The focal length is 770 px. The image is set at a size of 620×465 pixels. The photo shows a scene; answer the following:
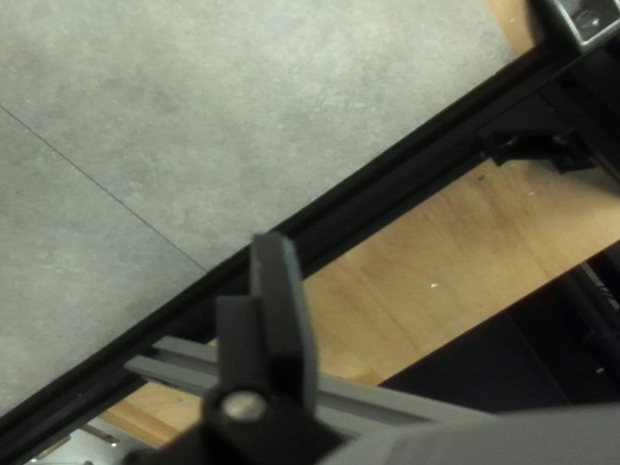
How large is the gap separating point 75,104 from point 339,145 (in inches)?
4.23

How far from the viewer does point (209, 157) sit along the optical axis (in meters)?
0.302

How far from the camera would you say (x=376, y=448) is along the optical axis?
0.082m

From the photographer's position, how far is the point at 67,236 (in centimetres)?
30.7

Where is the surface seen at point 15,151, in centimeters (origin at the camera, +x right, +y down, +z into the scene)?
(-10.9, -3.0, 27.6)

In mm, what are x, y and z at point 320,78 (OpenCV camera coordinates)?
(3, -58, 293)

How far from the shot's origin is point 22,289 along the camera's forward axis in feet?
1.048

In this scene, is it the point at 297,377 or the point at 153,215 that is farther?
the point at 153,215

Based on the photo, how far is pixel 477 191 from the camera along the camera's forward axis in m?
0.361

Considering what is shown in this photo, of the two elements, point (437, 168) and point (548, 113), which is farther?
point (437, 168)

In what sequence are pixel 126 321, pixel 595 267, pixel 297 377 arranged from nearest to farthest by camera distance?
pixel 297 377, pixel 126 321, pixel 595 267

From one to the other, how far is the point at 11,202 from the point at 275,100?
11.0cm

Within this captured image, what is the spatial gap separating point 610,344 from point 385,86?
0.297 meters

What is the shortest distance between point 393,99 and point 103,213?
125 millimetres

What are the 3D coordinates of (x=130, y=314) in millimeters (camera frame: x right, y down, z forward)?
(-83, 38, 347)

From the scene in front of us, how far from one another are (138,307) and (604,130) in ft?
0.670

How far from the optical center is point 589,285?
0.539m

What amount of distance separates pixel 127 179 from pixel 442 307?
189mm

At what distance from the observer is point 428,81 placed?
1.011 ft

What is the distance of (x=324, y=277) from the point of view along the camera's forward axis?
371mm

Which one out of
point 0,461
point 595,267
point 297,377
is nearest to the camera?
point 297,377

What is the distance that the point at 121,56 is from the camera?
0.263 m

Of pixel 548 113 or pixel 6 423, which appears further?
pixel 6 423
